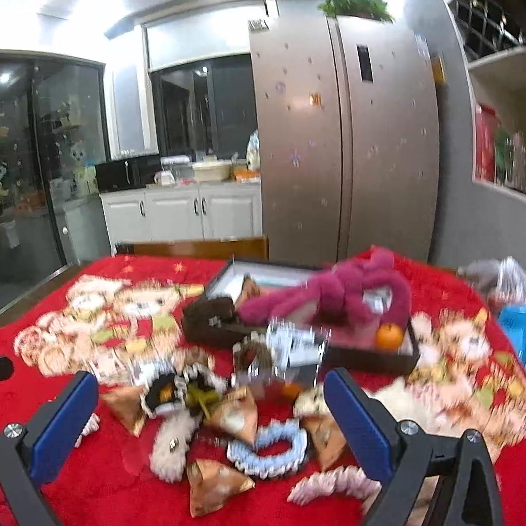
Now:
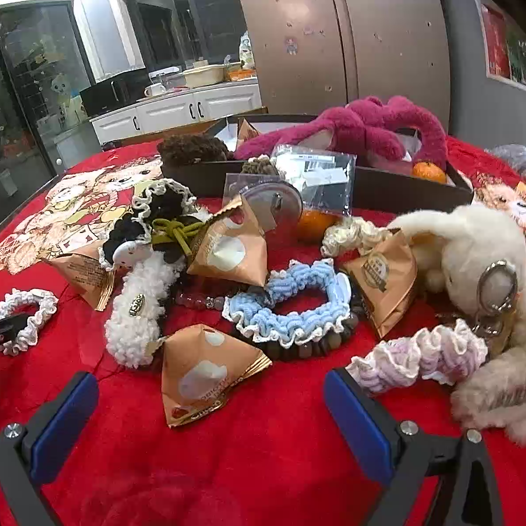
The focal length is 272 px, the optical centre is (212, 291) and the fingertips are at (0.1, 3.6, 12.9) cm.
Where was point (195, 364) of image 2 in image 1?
[214, 487]
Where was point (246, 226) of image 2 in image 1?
[247, 404]
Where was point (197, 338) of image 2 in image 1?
[216, 474]
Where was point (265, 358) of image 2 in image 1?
[251, 481]
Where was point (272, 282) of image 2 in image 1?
[258, 437]
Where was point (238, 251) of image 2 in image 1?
[240, 421]
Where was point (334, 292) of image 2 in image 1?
[296, 444]
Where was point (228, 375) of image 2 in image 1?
[230, 491]
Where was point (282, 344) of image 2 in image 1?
[261, 476]
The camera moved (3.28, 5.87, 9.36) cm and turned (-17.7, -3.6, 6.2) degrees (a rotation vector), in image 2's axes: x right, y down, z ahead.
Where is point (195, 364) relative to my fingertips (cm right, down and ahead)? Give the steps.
Match in image 1: (214, 487)
Lens distortion: too large to triangulate
Depth by eye ≈ 10.8 cm
Right of the camera = (x - centre x) * depth / focal length = (195 - 212) * 10.8 / 272 = -0.7 cm
Down from the camera = (y - centre y) * depth / focal length = (364 - 291) * 10.8 / 272 = 2.9 cm
Offset = (right, down, depth) - fingertips = (-0.7, 2.9, 10.8) - (0.1, 3.6, 12.9) = (-0.8, -0.7, -2.1) cm
Would the fingertips close on that exact spot? maybe
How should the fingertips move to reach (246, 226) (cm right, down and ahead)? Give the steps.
Match in image 1: (247, 404)
Lens distortion: too large to triangulate
Depth by eye ≈ 14.1 cm
Right of the camera = (x - centre x) * depth / focal length = (246 - 212) * 14.1 / 272 = 1.8 cm
Down from the camera = (y - centre y) * depth / focal length = (226 - 291) * 14.1 / 272 = -3.4 cm
Offset = (right, down, depth) - fingertips = (1.8, -3.4, 14.1) - (0.1, 3.6, 12.9) = (1.7, -7.0, 1.2) cm
Would the fingertips close on that exact spot? no
